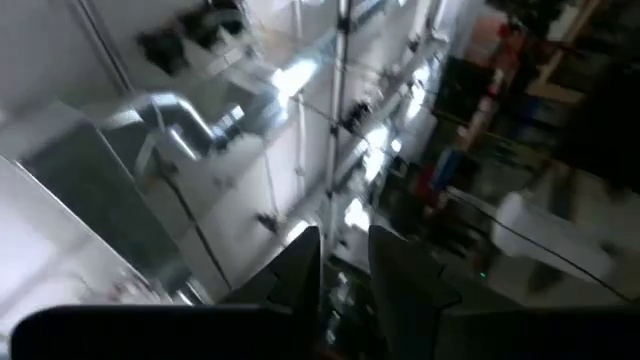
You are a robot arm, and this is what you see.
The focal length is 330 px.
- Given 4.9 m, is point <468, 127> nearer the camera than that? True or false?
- true
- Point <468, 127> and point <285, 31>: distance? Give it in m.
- 2.01 m
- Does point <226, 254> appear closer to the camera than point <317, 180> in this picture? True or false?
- true
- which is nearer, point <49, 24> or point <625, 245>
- point <49, 24>
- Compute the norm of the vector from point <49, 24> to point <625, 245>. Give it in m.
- 3.32 m
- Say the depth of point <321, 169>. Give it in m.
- 4.11 m
